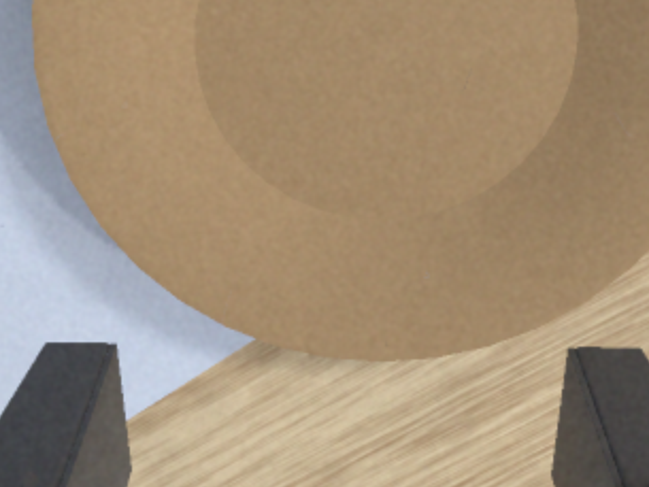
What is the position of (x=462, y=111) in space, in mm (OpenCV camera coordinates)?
(39, -37, 274)

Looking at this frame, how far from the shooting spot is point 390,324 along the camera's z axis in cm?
29.4

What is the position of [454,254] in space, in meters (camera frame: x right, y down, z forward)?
(0.038, 0.003, 0.290)

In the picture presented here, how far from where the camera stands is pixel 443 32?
0.263 metres

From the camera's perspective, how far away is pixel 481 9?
0.260 metres

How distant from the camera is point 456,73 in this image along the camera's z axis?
10.57 inches

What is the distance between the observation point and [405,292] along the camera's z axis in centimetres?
29.3

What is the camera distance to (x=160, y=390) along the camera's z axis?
0.327 meters

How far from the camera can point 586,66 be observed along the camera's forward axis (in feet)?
0.872

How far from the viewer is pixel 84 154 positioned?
10.48 inches

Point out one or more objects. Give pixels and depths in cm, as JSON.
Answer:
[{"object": "plate", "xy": [390, 58], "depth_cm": 26.7}]
